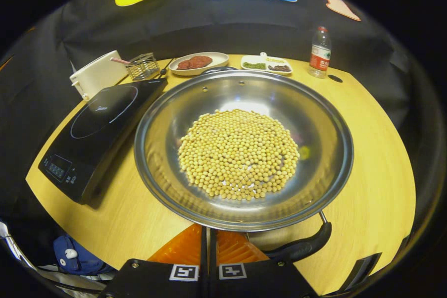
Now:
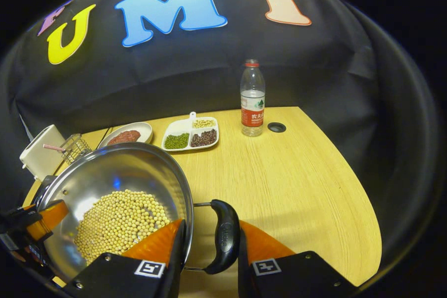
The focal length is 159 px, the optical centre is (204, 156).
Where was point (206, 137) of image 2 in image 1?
[280, 69]
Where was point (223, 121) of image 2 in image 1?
[291, 63]
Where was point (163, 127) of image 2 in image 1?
[236, 58]
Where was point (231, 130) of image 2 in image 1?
[300, 69]
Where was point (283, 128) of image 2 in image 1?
[340, 81]
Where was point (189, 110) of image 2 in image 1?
[259, 51]
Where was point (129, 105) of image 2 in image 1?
[201, 40]
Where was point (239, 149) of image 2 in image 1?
[309, 84]
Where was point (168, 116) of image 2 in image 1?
[236, 53]
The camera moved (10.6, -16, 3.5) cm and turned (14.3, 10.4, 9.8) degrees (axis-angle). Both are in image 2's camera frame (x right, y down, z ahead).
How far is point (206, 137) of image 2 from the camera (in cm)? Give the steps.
Match in image 1: (280, 69)
Lens distortion: too large to triangulate
Depth ≈ 44.2 cm
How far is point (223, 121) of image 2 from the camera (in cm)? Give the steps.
Match in image 1: (291, 63)
Lens distortion: too large to triangulate
Depth ≈ 52.5 cm
